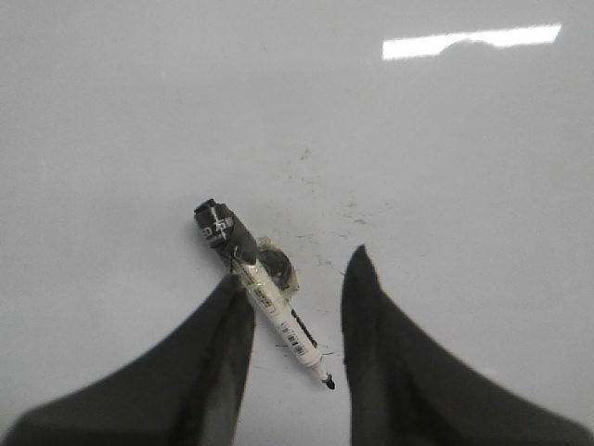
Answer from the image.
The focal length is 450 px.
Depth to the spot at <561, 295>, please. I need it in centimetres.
26.8 cm
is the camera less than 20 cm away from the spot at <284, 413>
no
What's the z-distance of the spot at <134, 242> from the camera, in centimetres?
28.7 cm
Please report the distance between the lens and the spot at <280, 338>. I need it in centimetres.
29.3 cm
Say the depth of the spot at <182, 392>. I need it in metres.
0.066 m
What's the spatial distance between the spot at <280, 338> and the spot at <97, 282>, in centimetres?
12.3 cm
